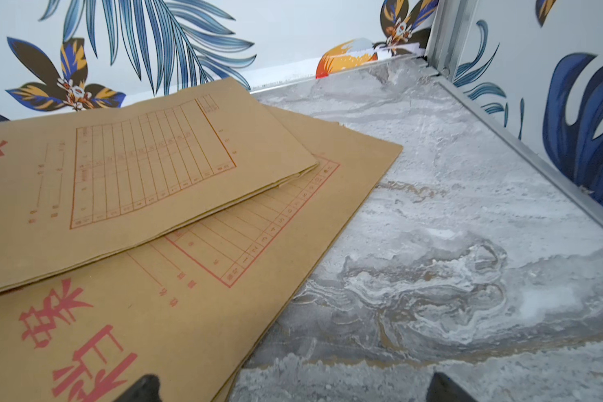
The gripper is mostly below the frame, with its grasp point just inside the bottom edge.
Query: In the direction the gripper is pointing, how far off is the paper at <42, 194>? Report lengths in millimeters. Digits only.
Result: 170
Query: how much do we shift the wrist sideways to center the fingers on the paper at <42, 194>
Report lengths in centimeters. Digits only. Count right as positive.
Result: -22.9
